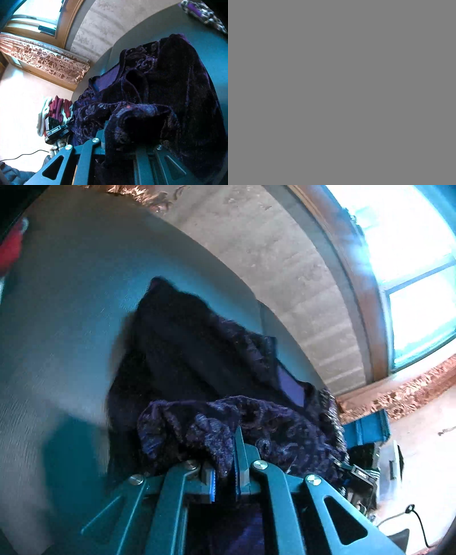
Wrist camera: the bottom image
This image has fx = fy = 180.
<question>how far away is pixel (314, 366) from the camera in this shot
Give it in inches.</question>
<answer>33.0 in.</answer>
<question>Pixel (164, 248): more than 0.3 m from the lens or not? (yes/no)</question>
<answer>No.</answer>
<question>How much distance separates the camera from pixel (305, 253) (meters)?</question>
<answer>0.404 m.</answer>
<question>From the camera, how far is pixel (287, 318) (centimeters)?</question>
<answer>63.2 cm.</answer>
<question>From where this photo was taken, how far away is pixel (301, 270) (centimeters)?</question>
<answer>45.6 cm.</answer>
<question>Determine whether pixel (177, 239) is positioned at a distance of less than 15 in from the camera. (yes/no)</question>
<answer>Yes.</answer>
